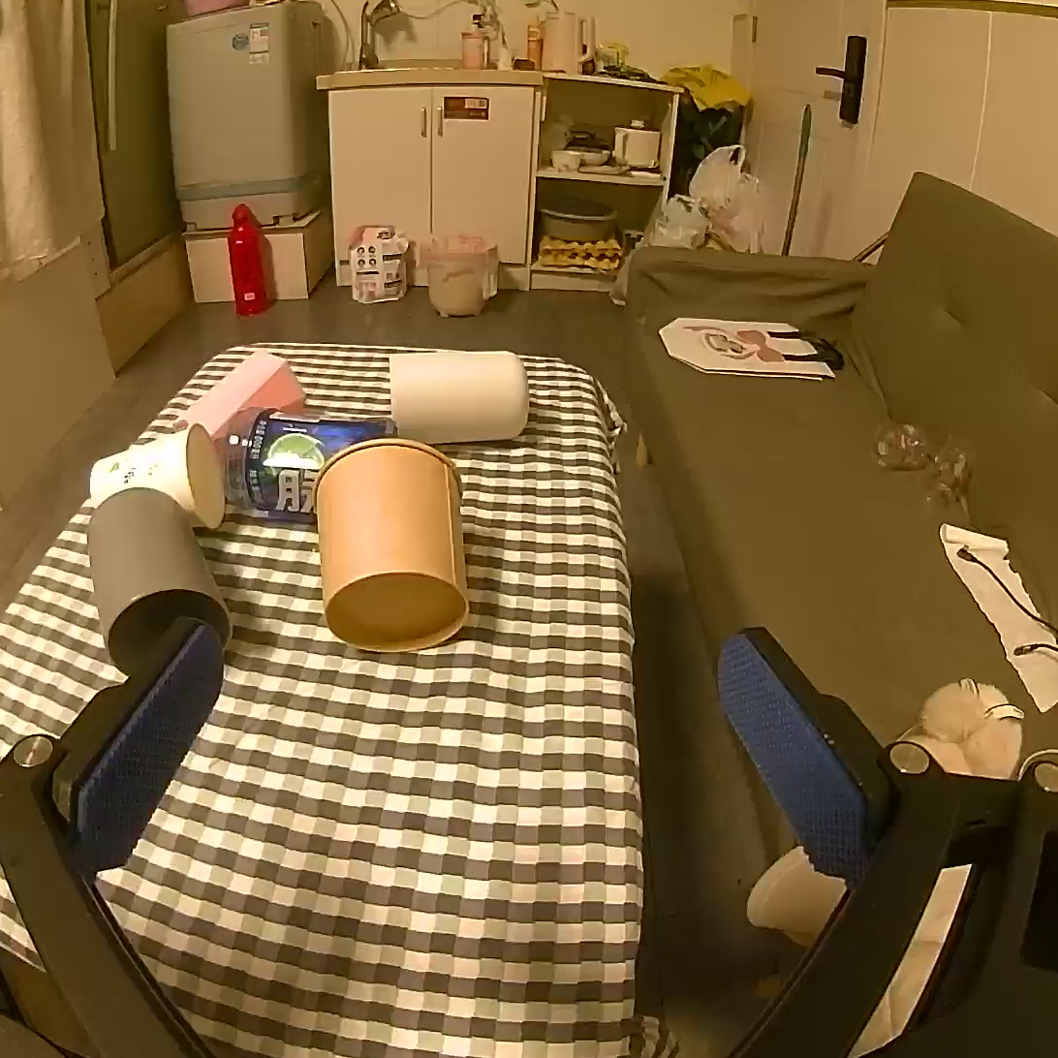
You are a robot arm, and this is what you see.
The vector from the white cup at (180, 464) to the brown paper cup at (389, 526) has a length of 0.154 meters.
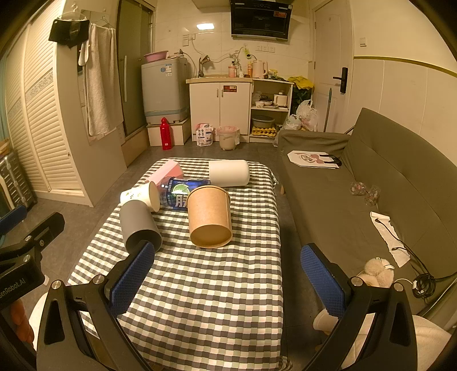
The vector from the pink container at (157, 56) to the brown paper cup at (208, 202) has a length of 2.157 meters.
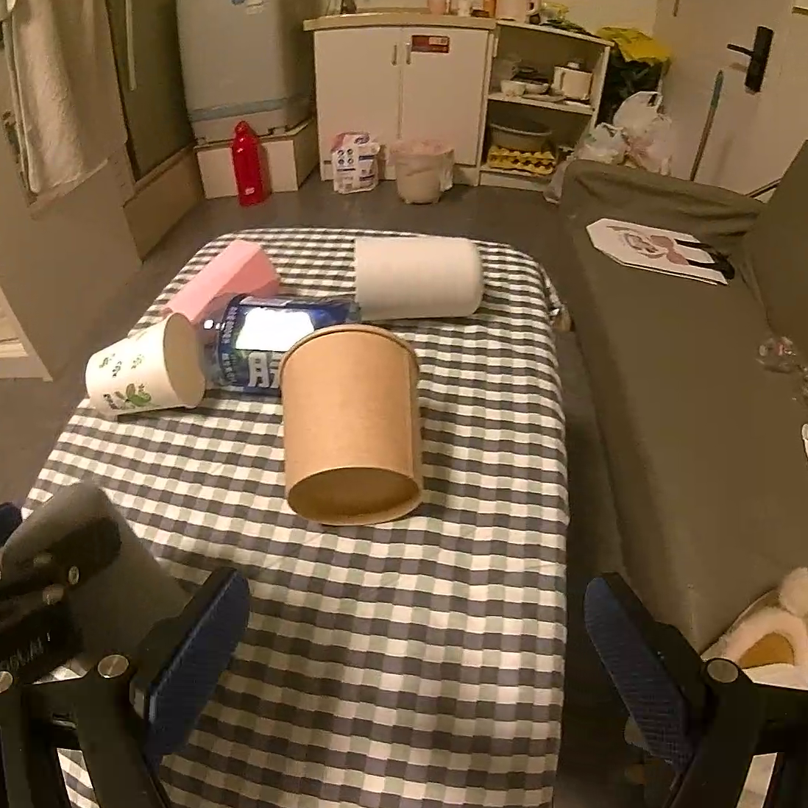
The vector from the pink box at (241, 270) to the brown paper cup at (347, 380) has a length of 0.196 meters.
